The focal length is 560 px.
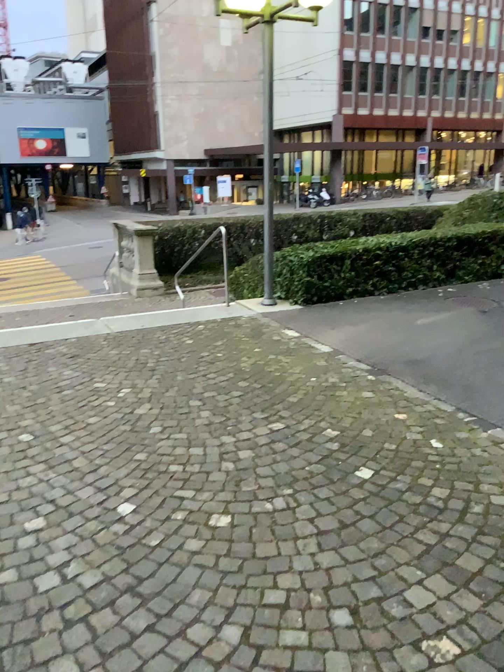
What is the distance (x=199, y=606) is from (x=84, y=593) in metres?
0.45

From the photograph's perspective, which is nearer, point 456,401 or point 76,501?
point 76,501

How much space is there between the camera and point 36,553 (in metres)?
2.32

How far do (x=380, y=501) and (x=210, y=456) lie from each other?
38.2 inches

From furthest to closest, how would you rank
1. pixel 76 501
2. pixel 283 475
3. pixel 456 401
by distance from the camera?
1. pixel 456 401
2. pixel 283 475
3. pixel 76 501

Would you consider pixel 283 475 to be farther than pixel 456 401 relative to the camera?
No

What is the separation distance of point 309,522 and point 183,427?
124 cm

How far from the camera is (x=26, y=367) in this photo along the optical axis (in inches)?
183

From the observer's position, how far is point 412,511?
2.56 m

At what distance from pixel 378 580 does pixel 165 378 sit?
2.58 m

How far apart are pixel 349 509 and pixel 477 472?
78cm

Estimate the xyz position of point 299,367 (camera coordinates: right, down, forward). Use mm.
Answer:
(395, 318, 4555)

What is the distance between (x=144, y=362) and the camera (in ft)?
15.5

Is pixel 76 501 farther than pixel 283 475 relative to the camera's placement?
No

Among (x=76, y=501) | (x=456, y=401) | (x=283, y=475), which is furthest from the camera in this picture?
(x=456, y=401)

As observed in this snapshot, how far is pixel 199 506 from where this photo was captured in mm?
2629

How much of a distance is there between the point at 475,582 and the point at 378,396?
1.89 m

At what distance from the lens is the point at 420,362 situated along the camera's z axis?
182 inches

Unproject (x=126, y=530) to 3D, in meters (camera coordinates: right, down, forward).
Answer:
(-0.55, 0.89, 2.47)

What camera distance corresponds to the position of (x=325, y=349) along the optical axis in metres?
4.99

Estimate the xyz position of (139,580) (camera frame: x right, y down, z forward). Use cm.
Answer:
(-43, 97, 216)

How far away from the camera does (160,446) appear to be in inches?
128

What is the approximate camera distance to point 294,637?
1859 millimetres
